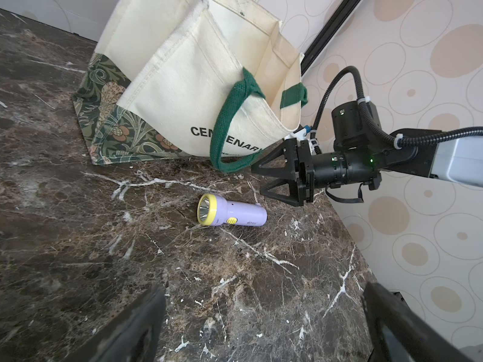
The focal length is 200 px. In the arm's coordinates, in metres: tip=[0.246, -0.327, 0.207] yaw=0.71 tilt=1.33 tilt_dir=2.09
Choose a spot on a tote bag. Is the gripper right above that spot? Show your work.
Tote bag: pixel (190, 87)
Going straight down, the gripper lands at: (145, 353)
Offset right in the image ≈ -0.074 m (as if seen from straight overhead; perspective puts the point's pixel right of the landing spot)
Offset up in the image ≈ 0.195 m
Image right, in the arm's axes = (cos(yaw), sin(yaw)) = (cos(0.71), sin(0.71)) = (0.758, 0.652)
Image up, in the arm's axes = (-sin(yaw), cos(yaw)) = (-0.652, 0.758)
Move = offset right × image right + offset up × image up = -0.074 × (0.758, 0.652) + 0.195 × (-0.652, 0.758) = (-0.183, 0.100) m
New position = tip + move = (0.246, -0.327) + (-0.183, 0.100) = (0.063, -0.227) m
Distance to move = √((-0.183)² + 0.100²) = 0.209 m
Lined up (within 0.02 m)? 0.209 ≥ 0.02, so no
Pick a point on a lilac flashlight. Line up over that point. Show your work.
Lilac flashlight: pixel (232, 215)
Going straight down, the gripper lands at: (145, 353)
Offset right in the image ≈ 0.057 m
Offset up in the image ≈ 0.163 m
Image right, in the arm's axes = (cos(yaw), sin(yaw)) = (cos(0.71), sin(0.71)) = (0.758, 0.652)
Image up, in the arm's axes = (-sin(yaw), cos(yaw)) = (-0.652, 0.758)
Move = offset right × image right + offset up × image up = 0.057 × (0.758, 0.652) + 0.163 × (-0.652, 0.758) = (-0.063, 0.161) m
New position = tip + move = (0.246, -0.327) + (-0.063, 0.161) = (0.183, -0.166) m
Distance to move = √((-0.063)² + 0.161²) = 0.173 m
Already lined up (within 0.02 m)? 0.173 ≥ 0.02, so no
